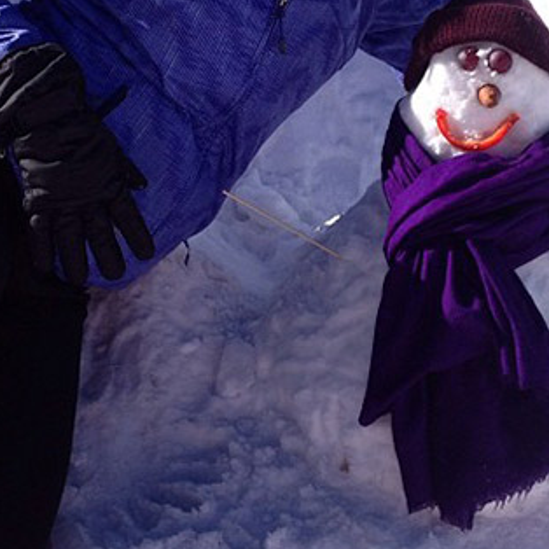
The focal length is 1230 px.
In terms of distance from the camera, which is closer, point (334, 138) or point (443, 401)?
point (443, 401)

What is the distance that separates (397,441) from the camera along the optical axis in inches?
91.6

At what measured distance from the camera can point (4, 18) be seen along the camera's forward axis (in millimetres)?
2161

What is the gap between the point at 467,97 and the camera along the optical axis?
2278mm

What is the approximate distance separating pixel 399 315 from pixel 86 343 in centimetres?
82

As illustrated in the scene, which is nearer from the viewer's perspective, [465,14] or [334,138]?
[465,14]

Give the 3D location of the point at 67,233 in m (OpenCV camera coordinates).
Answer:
(-0.36, -0.07, 2.17)

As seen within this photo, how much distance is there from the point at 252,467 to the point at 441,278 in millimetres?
586

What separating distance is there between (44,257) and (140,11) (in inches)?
19.6

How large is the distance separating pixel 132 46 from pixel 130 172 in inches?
10.5

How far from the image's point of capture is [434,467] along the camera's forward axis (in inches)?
91.4

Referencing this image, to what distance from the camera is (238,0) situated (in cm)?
229

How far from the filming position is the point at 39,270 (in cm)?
229

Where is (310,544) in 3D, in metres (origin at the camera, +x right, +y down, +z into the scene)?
(0.07, 0.51, 2.39)

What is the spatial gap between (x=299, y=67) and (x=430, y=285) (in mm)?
511

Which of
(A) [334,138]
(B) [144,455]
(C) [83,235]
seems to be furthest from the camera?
(A) [334,138]

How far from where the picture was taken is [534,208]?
2.26 metres

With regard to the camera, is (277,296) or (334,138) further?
(334,138)

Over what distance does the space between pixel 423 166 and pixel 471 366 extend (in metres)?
0.38

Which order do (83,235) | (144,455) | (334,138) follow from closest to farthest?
(83,235) → (144,455) → (334,138)

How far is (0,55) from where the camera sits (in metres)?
2.11

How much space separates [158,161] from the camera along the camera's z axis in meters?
2.33

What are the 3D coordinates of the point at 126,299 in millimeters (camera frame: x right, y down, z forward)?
(-335, 57, 2821)
